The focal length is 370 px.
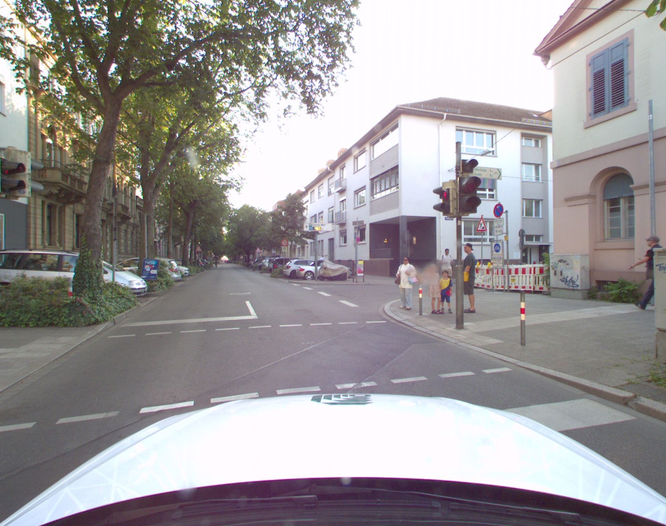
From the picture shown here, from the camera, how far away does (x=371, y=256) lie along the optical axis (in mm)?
28266

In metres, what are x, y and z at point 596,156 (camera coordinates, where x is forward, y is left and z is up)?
(11.09, -8.12, 3.25)

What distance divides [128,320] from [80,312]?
135cm

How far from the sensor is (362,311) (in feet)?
33.8

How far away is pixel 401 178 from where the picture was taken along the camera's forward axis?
23181mm

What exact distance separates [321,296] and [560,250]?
850 cm

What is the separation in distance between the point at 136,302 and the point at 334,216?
27685mm

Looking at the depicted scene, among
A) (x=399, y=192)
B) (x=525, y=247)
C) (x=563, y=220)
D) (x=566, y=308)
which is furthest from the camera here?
(x=525, y=247)

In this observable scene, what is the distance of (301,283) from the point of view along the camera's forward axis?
21.4m

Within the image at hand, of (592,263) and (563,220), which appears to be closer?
(592,263)

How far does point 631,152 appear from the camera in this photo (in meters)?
10.1

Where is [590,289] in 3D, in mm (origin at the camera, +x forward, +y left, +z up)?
(11258, -7963, -785)

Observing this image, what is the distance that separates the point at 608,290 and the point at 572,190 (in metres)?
3.33

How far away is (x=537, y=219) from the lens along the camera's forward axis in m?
26.4

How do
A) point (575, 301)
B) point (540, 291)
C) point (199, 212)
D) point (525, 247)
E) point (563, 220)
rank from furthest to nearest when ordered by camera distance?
point (199, 212) → point (525, 247) → point (540, 291) → point (563, 220) → point (575, 301)

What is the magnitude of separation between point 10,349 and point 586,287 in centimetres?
1411

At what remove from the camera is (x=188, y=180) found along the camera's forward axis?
27453mm

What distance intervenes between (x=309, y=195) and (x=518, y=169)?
91.7 ft

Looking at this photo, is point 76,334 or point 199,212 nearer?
point 76,334

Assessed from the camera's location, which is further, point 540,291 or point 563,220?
point 540,291

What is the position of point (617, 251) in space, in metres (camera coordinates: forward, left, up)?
(10.83, -8.51, 0.36)

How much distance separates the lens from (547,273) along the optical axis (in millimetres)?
12890

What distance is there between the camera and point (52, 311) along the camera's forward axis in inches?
312
